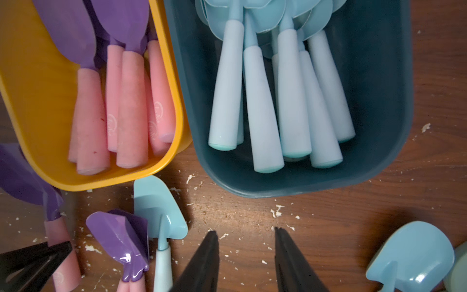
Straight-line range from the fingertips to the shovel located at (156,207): 16 centimeters.
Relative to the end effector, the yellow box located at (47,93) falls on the left.
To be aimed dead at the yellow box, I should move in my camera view up.
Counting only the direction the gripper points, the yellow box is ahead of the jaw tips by 14 centimeters.
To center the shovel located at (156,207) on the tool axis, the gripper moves 11 centimeters to the left and 8 centimeters down.
